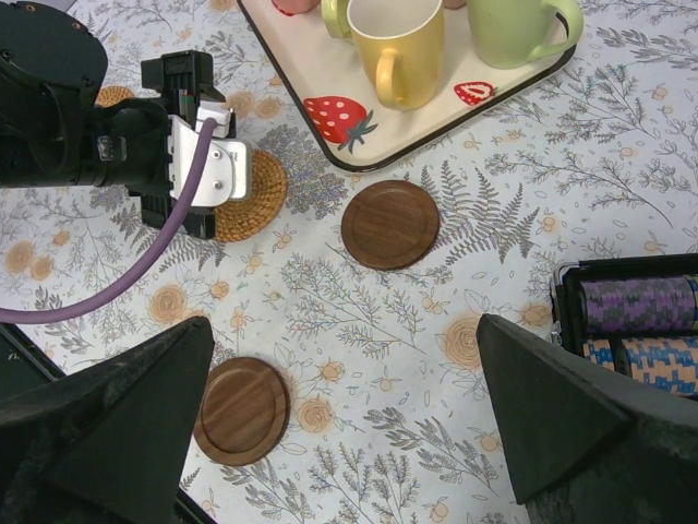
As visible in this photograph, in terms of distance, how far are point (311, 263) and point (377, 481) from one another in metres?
0.195

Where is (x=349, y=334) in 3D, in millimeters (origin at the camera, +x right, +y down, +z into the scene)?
(0, 63, 408)

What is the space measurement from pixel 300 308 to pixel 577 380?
0.350 meters

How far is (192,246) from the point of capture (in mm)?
481

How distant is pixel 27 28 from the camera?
25.0 centimetres

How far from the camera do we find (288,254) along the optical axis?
0.451 meters

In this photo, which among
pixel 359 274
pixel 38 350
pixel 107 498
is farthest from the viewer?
pixel 38 350

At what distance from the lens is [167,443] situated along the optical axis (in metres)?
0.112

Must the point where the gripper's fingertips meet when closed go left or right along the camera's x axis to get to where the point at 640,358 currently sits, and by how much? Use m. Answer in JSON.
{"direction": "right", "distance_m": 0.192}

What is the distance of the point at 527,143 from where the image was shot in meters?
0.435

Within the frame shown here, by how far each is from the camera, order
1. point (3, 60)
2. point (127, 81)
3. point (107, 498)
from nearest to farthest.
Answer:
point (107, 498), point (3, 60), point (127, 81)

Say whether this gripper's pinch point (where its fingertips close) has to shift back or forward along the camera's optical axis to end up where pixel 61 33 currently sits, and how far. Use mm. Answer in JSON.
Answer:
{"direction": "forward", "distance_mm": 112}

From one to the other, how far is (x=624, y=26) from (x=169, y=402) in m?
0.532

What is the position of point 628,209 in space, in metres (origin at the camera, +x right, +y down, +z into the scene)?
(0.233, -0.044, 0.391)

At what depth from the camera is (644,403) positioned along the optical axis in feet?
0.253

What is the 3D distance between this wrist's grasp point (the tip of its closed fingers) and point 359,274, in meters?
0.277

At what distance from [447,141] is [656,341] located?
9.74 inches

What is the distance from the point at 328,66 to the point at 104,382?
49.7cm

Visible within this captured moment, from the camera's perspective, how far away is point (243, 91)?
0.545 metres

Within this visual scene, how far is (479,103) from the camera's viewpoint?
0.458m

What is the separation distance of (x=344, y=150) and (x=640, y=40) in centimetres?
30.0

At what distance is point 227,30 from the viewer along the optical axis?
590 mm

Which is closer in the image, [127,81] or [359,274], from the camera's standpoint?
[359,274]

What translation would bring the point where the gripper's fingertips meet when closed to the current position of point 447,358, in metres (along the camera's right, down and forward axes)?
(0.081, 0.058, 0.232)

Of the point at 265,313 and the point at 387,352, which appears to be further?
the point at 265,313

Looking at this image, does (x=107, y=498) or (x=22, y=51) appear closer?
(x=107, y=498)

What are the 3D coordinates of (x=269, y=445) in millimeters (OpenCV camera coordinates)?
(-65, 150, 383)
